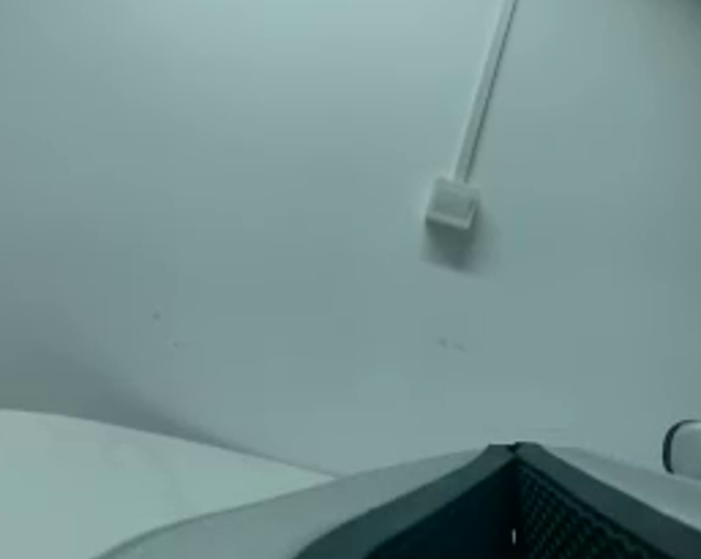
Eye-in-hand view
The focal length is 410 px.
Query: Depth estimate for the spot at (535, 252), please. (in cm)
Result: Approximately 77.6 centimetres.
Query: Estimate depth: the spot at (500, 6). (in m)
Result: It's roughly 0.775 metres from the lens.
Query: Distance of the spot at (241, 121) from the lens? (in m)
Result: About 0.859 metres.
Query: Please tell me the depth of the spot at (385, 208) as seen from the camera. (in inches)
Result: 32.2 inches.
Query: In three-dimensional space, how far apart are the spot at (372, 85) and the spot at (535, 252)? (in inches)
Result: It comes to 19.1 inches.
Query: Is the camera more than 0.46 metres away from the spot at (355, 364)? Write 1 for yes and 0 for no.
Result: 1
